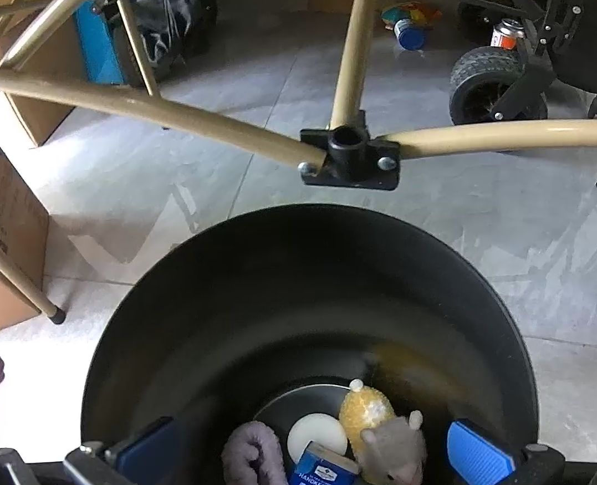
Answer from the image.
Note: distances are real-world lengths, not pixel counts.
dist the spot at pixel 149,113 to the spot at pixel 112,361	13 centimetres
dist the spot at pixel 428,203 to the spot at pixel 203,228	33 centimetres
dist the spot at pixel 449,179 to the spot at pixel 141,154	54 centimetres
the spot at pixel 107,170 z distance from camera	71 centimetres
